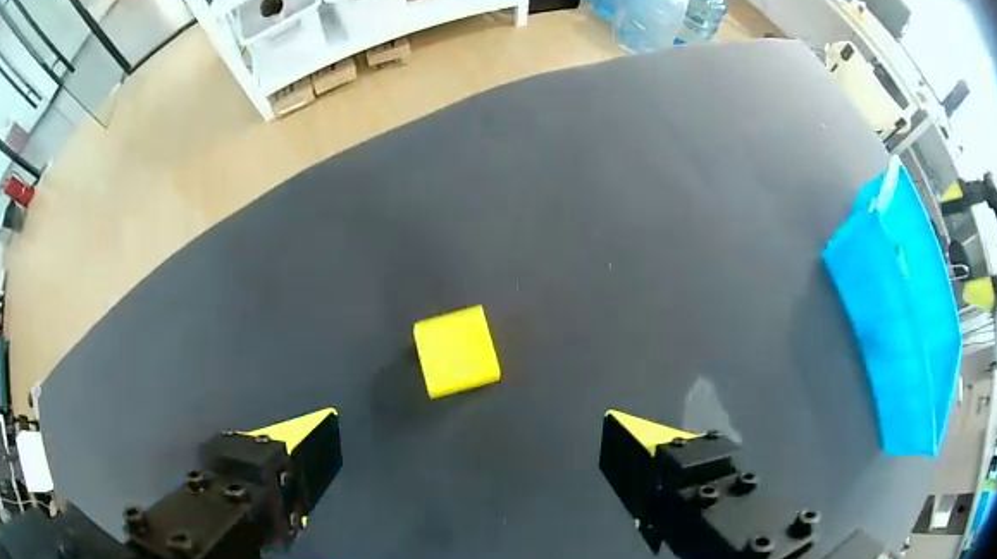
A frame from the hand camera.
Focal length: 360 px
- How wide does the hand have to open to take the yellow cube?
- 3.0 cm
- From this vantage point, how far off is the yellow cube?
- 14.5 cm
